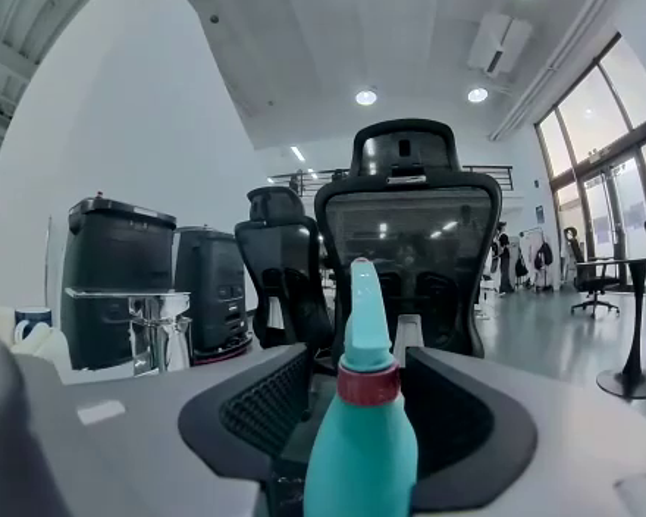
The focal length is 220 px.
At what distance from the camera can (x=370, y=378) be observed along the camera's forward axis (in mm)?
91

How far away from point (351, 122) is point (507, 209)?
4880mm

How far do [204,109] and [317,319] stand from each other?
8.959 feet

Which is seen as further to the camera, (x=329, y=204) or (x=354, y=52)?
(x=354, y=52)

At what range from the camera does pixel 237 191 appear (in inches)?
115.13

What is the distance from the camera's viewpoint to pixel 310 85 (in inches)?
185.06

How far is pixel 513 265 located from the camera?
417.2cm

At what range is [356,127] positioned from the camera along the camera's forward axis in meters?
5.45

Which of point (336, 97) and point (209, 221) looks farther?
point (336, 97)

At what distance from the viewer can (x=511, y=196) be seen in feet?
14.24

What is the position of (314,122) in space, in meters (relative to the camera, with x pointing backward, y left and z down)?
(-5.573, 0.319, -3.773)

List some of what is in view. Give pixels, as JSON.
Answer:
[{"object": "bottle", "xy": [361, 473]}]

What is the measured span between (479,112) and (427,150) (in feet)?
21.48

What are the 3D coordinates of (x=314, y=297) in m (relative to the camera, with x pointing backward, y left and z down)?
(-1.045, 0.040, 0.183)

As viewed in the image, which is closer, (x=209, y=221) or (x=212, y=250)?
(x=212, y=250)

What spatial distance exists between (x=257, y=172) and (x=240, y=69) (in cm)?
335.2

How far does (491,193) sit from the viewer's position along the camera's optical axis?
0.45 m

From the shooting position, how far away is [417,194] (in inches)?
19.76
